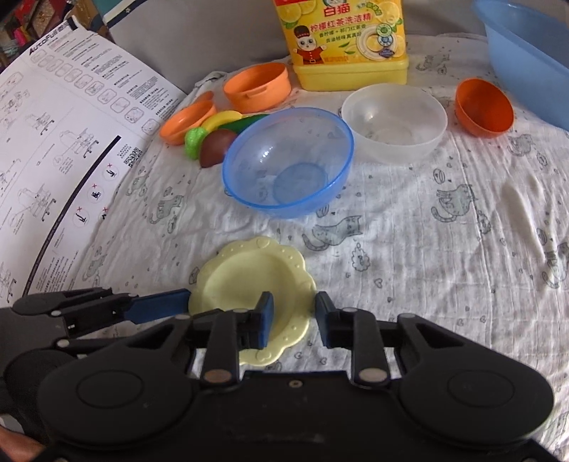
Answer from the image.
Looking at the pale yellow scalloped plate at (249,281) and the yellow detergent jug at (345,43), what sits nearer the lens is the pale yellow scalloped plate.
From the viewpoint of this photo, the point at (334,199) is 21.1 cm away.
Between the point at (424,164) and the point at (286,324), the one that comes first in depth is the point at (286,324).
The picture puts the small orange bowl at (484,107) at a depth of 19.4 cm.
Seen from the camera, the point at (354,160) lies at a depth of 22.6 cm.
